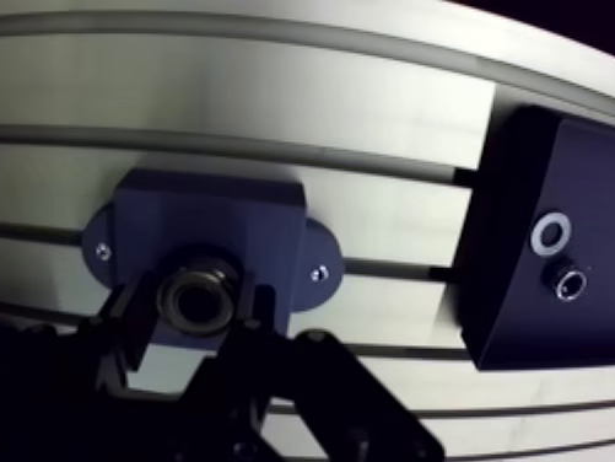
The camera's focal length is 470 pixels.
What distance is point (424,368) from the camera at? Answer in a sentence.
Point (424,368) has a depth from the camera of 251 mm.

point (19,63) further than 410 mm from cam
no

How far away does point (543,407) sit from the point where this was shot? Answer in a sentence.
The range from the camera to point (543,407) is 285 mm.

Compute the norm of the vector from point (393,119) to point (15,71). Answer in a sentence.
The distance from point (393,119) to point (15,71) is 164 mm.

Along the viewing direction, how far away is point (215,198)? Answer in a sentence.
In this image, the depth of point (215,198) is roughly 175 mm.

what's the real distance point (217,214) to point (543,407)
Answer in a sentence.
In the real scene, point (217,214) and point (543,407) are separated by 263 mm, point to point.

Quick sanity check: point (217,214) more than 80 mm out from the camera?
yes

